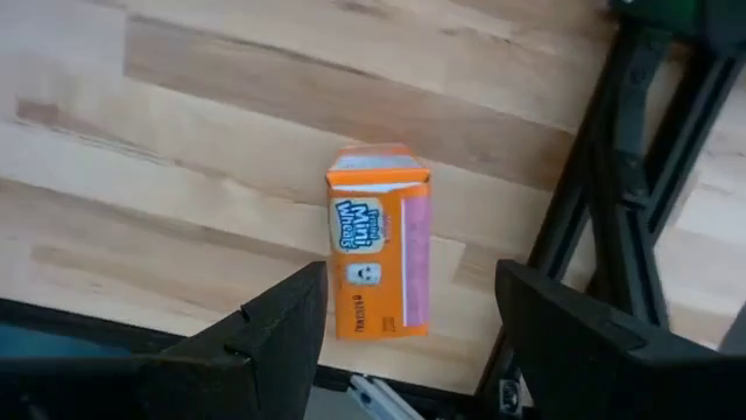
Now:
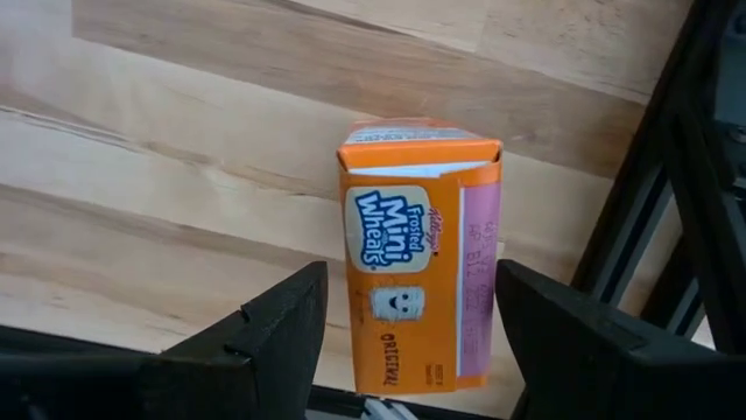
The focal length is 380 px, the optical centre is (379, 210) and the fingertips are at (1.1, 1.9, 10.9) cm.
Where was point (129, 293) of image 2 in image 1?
[156, 282]
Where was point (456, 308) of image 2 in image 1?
[402, 277]
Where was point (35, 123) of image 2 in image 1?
[87, 143]
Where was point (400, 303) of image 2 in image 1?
[365, 274]
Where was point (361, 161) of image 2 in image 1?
[339, 181]
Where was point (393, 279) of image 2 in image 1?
[360, 257]
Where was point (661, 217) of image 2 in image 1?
[586, 223]
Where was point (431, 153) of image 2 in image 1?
[384, 176]
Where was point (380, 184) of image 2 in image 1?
[351, 196]
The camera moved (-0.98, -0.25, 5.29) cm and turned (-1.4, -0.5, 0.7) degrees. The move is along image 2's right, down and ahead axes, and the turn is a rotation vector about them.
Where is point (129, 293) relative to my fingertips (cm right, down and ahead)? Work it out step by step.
Same point in image 1: (156, 282)
Lens distortion: small
Corrected for the turn = (156, 282) rotated by (1.4, 0.5, -0.7) degrees = (162, 275)
Parallax in x = 162 − 129 = 33 px
Pixels from centre = 162 − 379 = -217 px
Depth = (focal length × move right − pixels from centre × move ahead) ÷ parallax = (380 × (-0.98) − (-217) × 5.29) ÷ 33 = (-372.4 − (-1147.93)) ÷ 33 = 775.53 ÷ 33 = 23.5 cm
Right of the camera ≈ -15.6 cm
Down from the camera ≈ 5.2 cm
From the fingertips = (right, down, depth) − fingertips = (-15.6, 5.2, 23.5) − (1.1, 1.9, 10.9) = (-16.7, 3.3, 12.6) cm
Between the fingers? no
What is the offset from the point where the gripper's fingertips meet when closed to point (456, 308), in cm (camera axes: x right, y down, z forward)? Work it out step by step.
Same point in image 1: (402, 277)
Lens distortion: small
Corrected for the turn = (402, 277) rotated by (1.4, 0.5, -0.7) degrees = (406, 267)
Parallax in x = 406 − 456 = -50 px
Pixels from centre = 406 − 379 = 27 px
Depth = (focal length × move right − pixels from centre × move ahead) ÷ parallax = (380 × (-0.98) − 27 × 5.29) ÷ (-50) = (-372.4 − 142.83) ÷ (-50) = -515.23 ÷ (-50) = 10.3 cm
Right of the camera = (x − centre x) × depth ÷ focal length = (456 − 379) × 10.3 ÷ 380 = 2.1 cm
Down from the camera = (y − centre y) × depth ÷ focal length = (308 − 210) × 10.3 ÷ 380 = 2.7 cm
From the fingertips = (right, down, depth) − fingertips = (2.1, 2.7, 10.3) − (1.1, 1.9, 10.9) = (1.0, 0.8, -0.6) cm
Between the fingers? yes
